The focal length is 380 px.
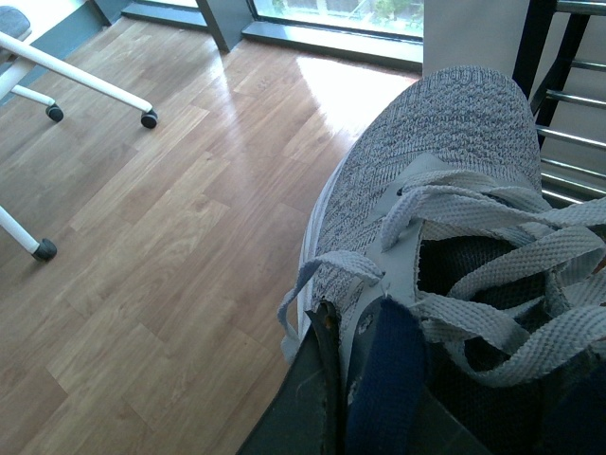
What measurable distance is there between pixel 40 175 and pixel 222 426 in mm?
1127

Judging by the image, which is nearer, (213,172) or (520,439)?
(520,439)

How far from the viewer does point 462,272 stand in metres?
0.102

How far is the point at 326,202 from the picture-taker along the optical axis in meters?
0.158

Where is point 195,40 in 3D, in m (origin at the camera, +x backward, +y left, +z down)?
(-1.553, 0.443, -0.797)

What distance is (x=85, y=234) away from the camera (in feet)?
3.560

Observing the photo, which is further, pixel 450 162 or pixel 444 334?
pixel 450 162

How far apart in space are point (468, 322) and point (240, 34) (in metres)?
1.570

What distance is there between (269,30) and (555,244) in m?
1.465

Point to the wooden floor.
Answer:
[171, 238]

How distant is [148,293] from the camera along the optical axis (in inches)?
35.89

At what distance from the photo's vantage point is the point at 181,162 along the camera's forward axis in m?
1.141

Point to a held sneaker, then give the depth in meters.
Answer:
(445, 133), 0.148 meters

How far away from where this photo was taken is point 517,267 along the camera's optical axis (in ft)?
0.305

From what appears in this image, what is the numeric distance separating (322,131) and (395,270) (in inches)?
38.78

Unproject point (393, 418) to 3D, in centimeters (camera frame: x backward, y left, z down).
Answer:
(-6.1, -1.5, 3.0)

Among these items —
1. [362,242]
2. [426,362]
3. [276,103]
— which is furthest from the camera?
[276,103]

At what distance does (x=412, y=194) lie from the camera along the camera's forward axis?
0.096 m

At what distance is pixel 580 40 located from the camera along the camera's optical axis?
1.399 ft
